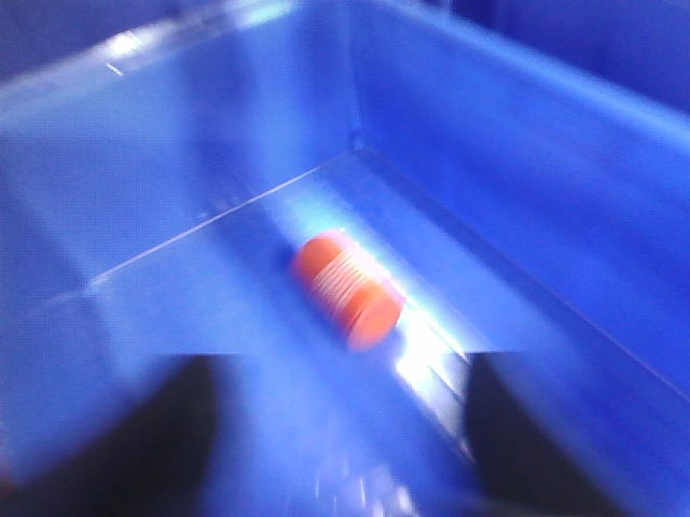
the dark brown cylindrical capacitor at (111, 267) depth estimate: not in the image
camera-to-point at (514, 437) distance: 93 millimetres
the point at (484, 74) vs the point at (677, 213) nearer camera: the point at (677, 213)
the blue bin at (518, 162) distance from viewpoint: 338 millimetres
